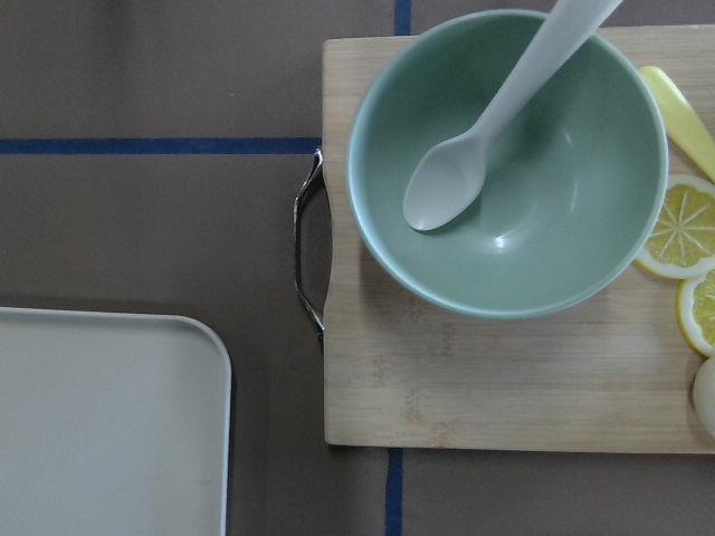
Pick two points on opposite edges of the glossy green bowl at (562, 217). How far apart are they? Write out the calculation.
Actual span: about 13.5 cm
Edge pixels: (360, 106), (653, 226)
Apparent span = sqrt((653 - 360)^2 + (226 - 106)^2) = 317 px
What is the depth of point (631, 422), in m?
0.288
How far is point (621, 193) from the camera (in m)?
0.233
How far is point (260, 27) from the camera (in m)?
0.322
